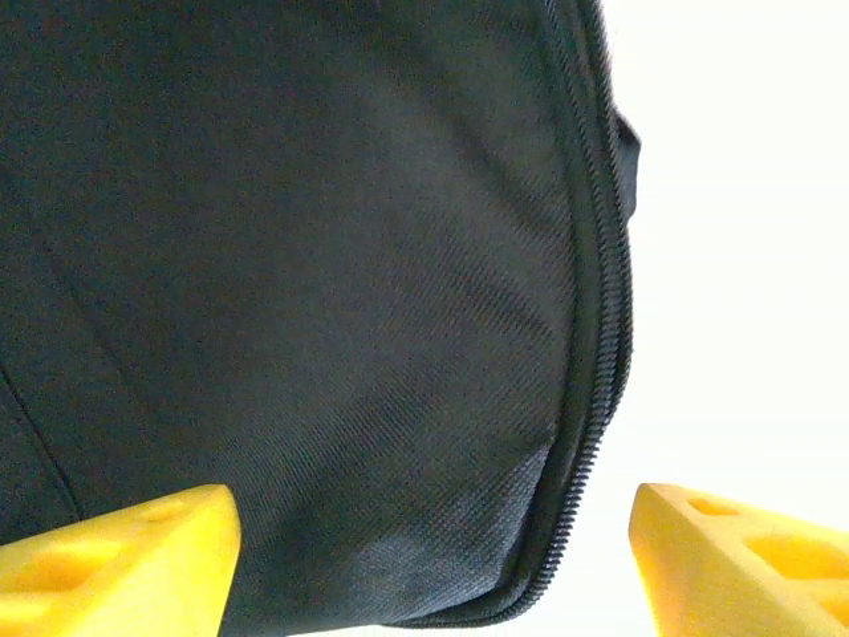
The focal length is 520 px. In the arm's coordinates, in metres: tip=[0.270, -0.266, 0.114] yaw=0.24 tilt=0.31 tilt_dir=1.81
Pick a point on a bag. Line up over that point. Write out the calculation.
Bag: pixel (320, 299)
Going straight down, the gripper lands at: (433, 377)
Gap right in the image: about -0.026 m
Gap up in the image: about 0.035 m
Image right, in the arm's axes = (cos(yaw), sin(yaw)) = (cos(0.24), sin(0.24)) = (0.971, 0.238)
Image up, in the arm's axes = (-sin(yaw), cos(yaw)) = (-0.238, 0.971)
Move = gap right * image right + gap up * image up = -0.026 * (0.971, 0.238) + 0.035 * (-0.238, 0.971) = (-0.034, 0.028) m
Target = tip + move = (0.270, -0.266) + (-0.034, 0.028) = (0.236, -0.238) m
Distance to move = sqrt((-0.034)^2 + 0.028^2) = 0.044 m
Lined up before the move (within 0.02 m)? 0.044 >= 0.02, so no
